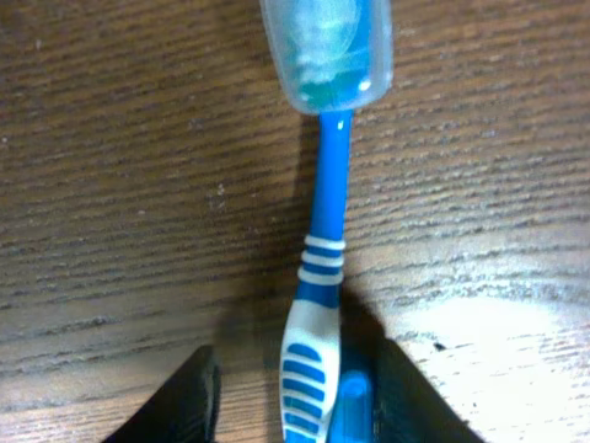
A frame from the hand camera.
Guess how far the surface at (x=22, y=228) is from the lens. Measure in centimeters.
Answer: 8.8 cm
What distance is the surface at (x=343, y=43) from the camera at, in centimeters?
Answer: 7.2 cm
What's the depth to the blue toothbrush @ (x=322, y=246), in centimeters?
Answer: 8.5 cm
Less than 3 cm from the camera: is that where the surface at (x=124, y=59) is? (yes/no)
Answer: no
What is the depth value of the surface at (x=145, y=211), in centimeters?
Answer: 8.9 cm
Say the depth of the surface at (x=240, y=160). Measure in centimeters.
Answer: 8.6 cm
